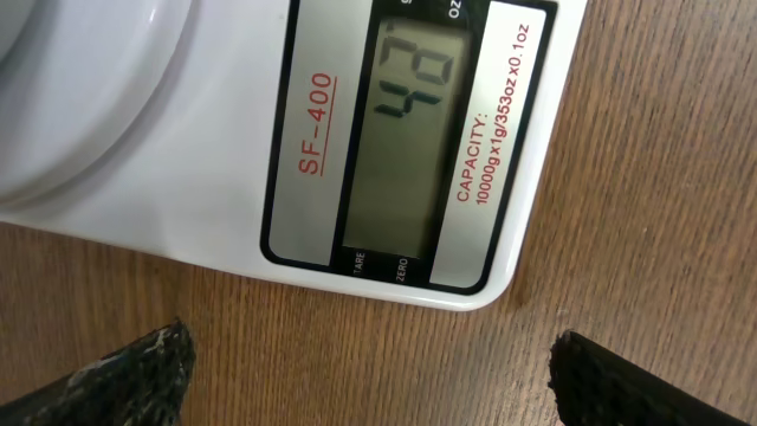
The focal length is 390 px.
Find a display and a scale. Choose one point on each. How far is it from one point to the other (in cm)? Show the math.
Display: at (421, 49), depth ≈ 8.3 cm
Scale: at (305, 148), depth ≈ 8.7 cm
Difference across the image ≈ 3.3 cm
Depth difference = 8.7 − 8.3 = 0.4 cm
Straight-line distance = √(difference across the image² + depth difference²) = √(3.3² + 0.4²) = 3.3 cm
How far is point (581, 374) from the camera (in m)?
0.085
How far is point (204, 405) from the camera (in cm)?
13.1
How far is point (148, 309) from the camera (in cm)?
12.6
